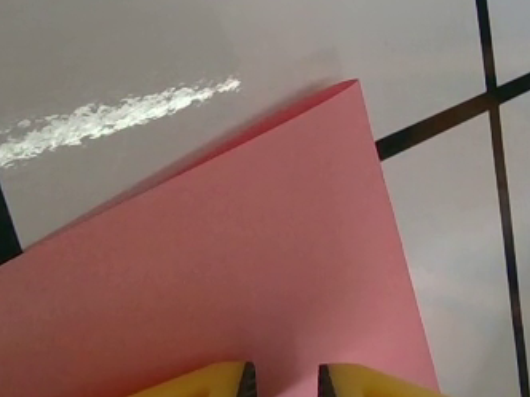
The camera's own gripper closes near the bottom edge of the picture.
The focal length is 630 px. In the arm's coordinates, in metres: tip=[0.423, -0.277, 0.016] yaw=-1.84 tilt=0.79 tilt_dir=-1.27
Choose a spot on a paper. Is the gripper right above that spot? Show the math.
Paper: at (217, 270)
Spot straight below the gripper: (270, 382)
Offset right in the image ≈ -0.009 m
Offset up in the image ≈ 0.019 m
Image right, in the arm's axes = (cos(yaw), sin(yaw)) = (cos(-1.84), sin(-1.84)) = (-0.266, -0.964)
Image up, in the arm's axes = (-sin(yaw), cos(yaw)) = (0.964, -0.266)
Move = offset right × image right + offset up × image up = -0.009 × (-0.266, -0.964) + 0.019 × (0.964, -0.266) = (0.021, 0.004) m
New position = tip + move = (0.423, -0.277) + (0.021, 0.004) = (0.444, -0.273) m
Distance to move = √(0.021² + 0.004²) = 0.021 m
Lined up (within 0.02 m)? 0.021 ≥ 0.02, so no
